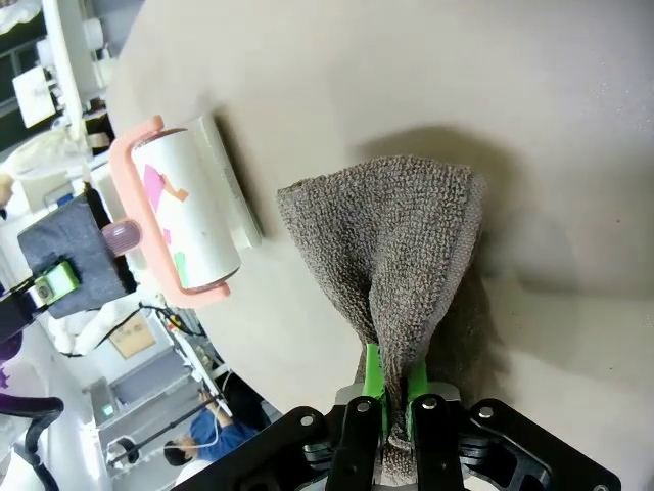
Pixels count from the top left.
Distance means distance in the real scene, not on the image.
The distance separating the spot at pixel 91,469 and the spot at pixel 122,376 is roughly 1.6 meters.
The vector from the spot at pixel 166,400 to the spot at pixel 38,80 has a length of 4.1 meters.
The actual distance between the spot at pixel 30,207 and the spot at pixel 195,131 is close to 5.4 meters.
